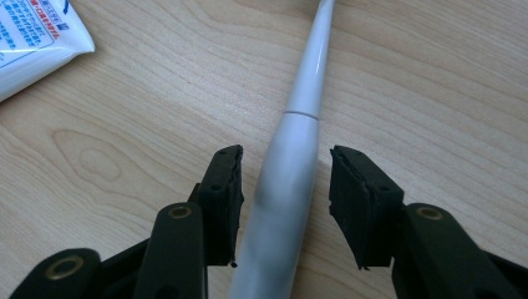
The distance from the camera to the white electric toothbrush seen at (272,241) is 110 mm.
